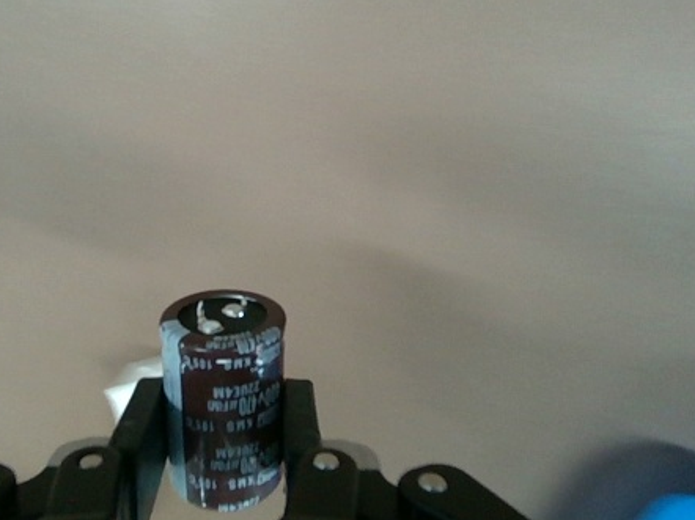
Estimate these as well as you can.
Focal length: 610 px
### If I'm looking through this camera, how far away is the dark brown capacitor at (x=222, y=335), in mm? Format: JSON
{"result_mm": 148}

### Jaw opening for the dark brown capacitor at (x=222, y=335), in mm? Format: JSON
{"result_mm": 27}

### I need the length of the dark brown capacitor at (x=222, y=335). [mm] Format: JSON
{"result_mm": 55}

